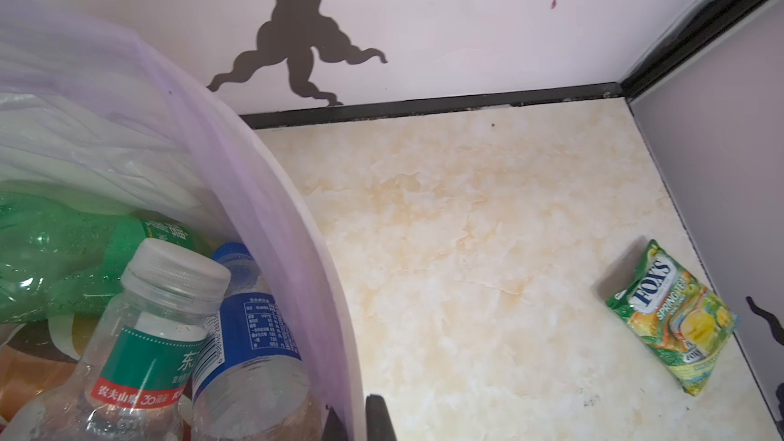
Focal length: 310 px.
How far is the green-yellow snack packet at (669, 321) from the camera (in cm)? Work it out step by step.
Physical size ≈ 11.7 cm
Edges: (648, 346), (703, 284)
Size in the image = √((703 - 648)² + (346 - 284)²) = 83 px
Distance from the camera = focal length · physical size / size in the image = 310 · 11.7 / 83 = 43.7 cm
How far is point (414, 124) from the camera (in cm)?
45.7
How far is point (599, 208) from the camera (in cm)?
46.4
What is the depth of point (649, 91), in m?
0.552
